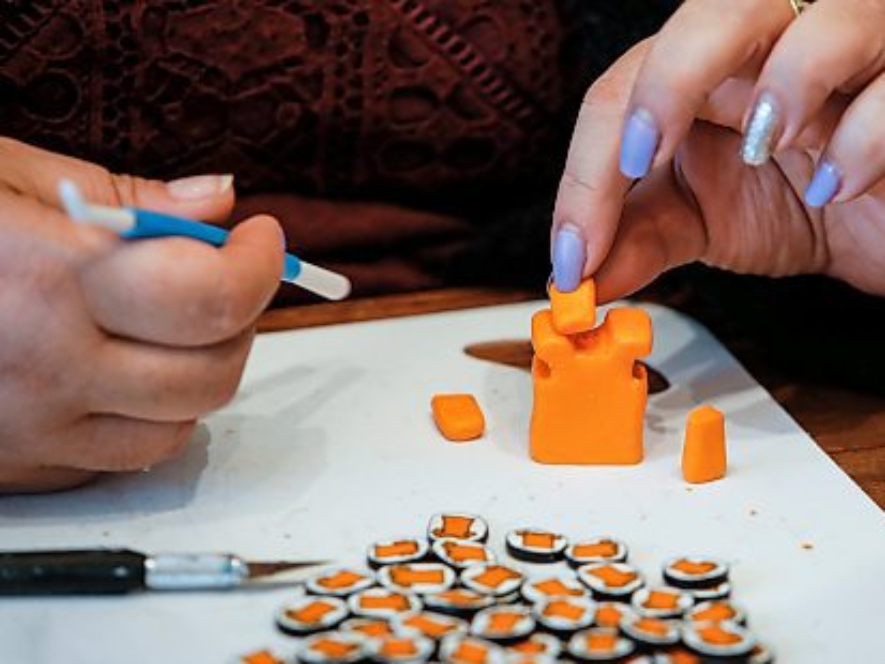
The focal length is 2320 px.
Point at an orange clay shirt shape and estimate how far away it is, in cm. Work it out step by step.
Location: (590, 390)
Opposite edges: (575, 463), (611, 309)
Size in the image = √((611 - 575)² + (463 - 309)²) = 158 px
Actual size ≈ 4.2 cm
Depth = focal length × actual size / size in the image = 2320 × 4.2 / 158 = 61.7 cm
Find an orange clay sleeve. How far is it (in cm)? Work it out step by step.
Location: (703, 446)
Opposite edges: (701, 480), (708, 408)
Size in the image = √((708 - 701)² + (480 - 408)²) = 72 px
Actual size ≈ 1.9 cm
Depth = focal length × actual size / size in the image = 2320 × 1.9 / 72 = 61.2 cm
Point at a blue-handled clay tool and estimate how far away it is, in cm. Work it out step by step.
Location: (189, 230)
Opposite edges: (61, 198), (348, 288)
Size in the image = √((348 - 61)² + (288 - 198)²) = 301 px
Actual size ≈ 7.2 cm
Depth = focal length × actual size / size in the image = 2320 × 7.2 / 301 = 55.5 cm
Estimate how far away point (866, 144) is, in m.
0.581
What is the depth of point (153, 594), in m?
0.548
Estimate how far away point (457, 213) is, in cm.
75.9
